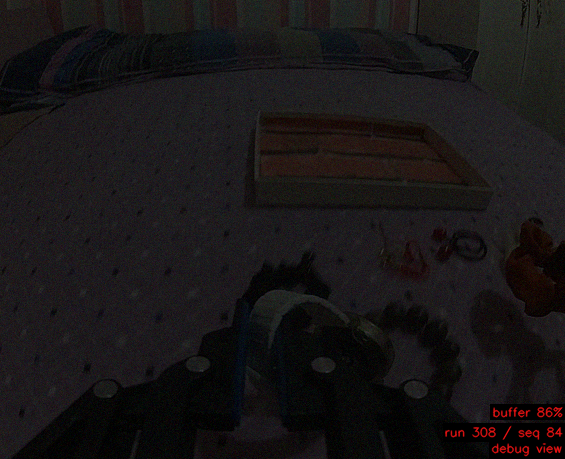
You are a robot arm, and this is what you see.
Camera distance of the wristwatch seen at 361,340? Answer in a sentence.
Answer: Its depth is about 0.127 metres.
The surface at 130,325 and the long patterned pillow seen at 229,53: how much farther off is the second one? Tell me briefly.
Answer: Estimated 0.755 metres.
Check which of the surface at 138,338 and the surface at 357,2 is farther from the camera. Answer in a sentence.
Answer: I'd go with the surface at 357,2.
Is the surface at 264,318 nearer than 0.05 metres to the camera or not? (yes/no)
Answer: No.
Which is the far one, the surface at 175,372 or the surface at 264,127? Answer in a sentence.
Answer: It's the surface at 264,127.
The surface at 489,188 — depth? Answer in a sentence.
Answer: It's 0.353 metres away.
